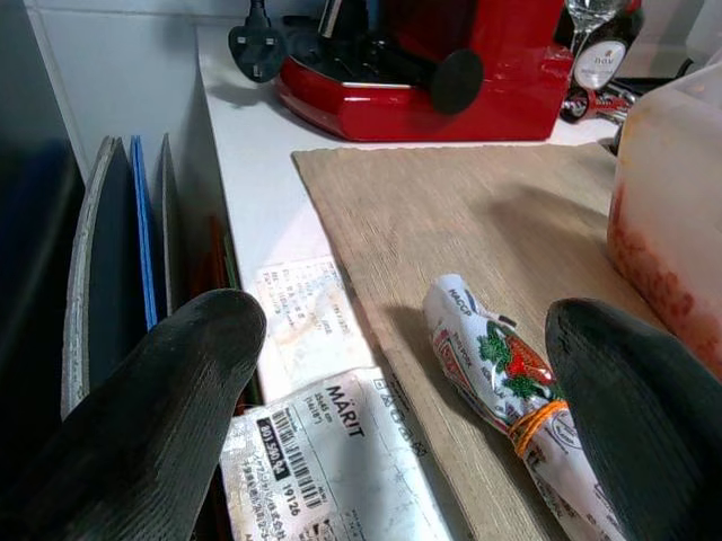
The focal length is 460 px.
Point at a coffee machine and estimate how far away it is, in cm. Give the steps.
Pixel: (385, 70)
Edges: (241, 71), (570, 71)
Span in pixels = 570 - 241 = 329 px
Actual span ≈ 29.1 cm
Distance from the camera = focal length × actual span / span in pixels = 460 × 29.1 / 329 = 40.7 cm
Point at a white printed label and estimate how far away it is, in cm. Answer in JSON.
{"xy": [598, 64], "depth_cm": 52.5}
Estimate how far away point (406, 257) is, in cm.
26.3
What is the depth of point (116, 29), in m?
0.464
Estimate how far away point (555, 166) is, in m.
0.396
